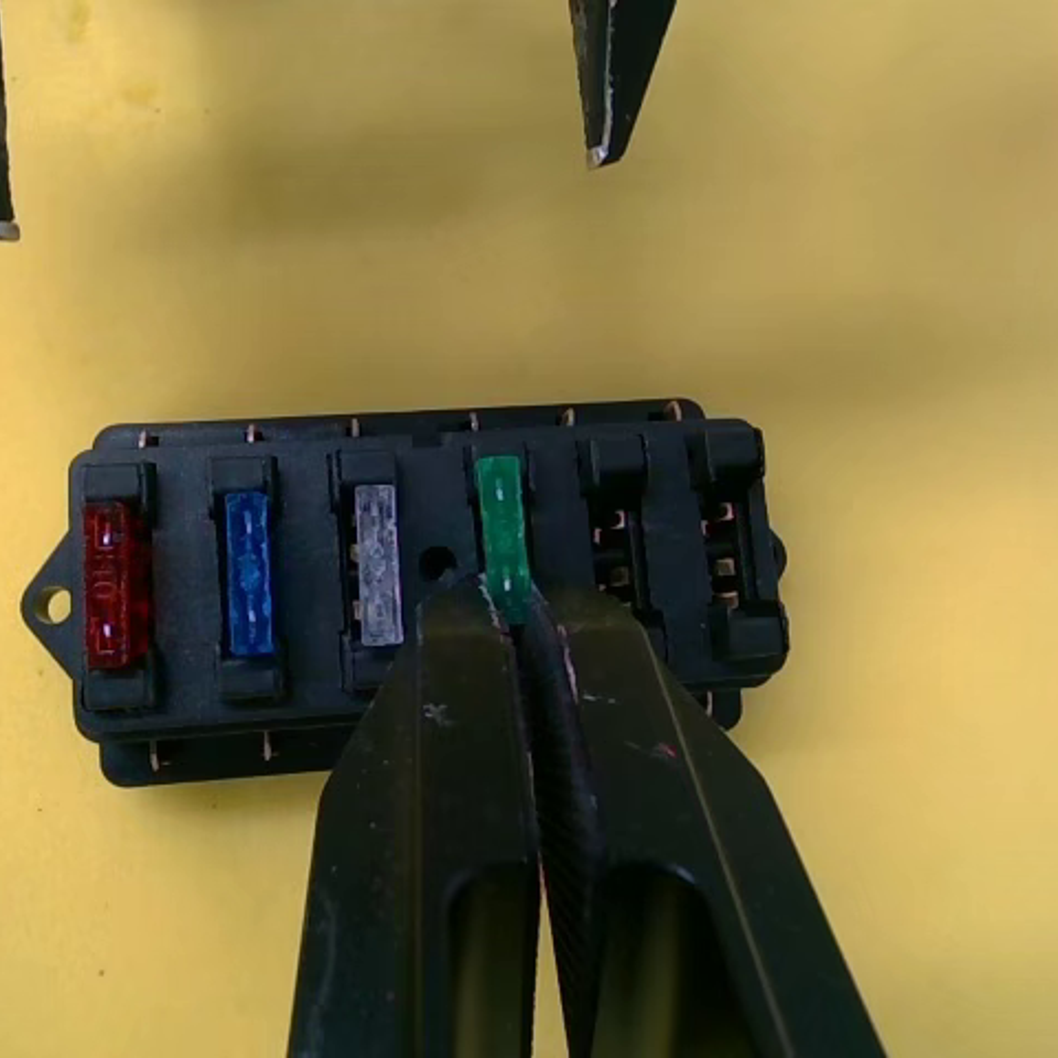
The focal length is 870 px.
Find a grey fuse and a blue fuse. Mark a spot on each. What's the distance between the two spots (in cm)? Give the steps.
Grey fuse: pixel (380, 563), depth ≈ 10.5 cm
Blue fuse: pixel (247, 574), depth ≈ 10.2 cm
Gap in the image plane ≈ 1.5 cm
Depth gap = 10.5 - 10.2 = 0.3 cm
Straight-line distance = √(gap in the image plane² + depth gap²) = √(1.5² + 0.3²) = 1.5 cm
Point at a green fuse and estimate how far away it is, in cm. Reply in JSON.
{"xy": [497, 541], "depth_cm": 10.4}
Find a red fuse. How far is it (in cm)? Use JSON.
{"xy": [115, 583], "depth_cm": 10.0}
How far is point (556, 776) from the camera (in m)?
0.070
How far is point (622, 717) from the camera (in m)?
0.069
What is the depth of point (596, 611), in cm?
9.2
